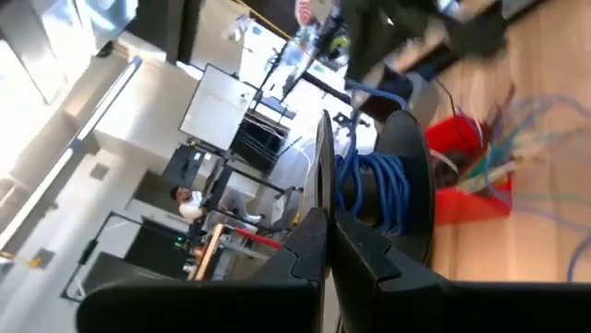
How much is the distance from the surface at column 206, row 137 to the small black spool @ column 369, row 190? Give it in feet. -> 13.4 ft
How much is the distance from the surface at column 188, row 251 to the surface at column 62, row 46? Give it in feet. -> 8.3 ft
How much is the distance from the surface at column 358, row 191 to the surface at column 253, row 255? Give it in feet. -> 10.5 ft
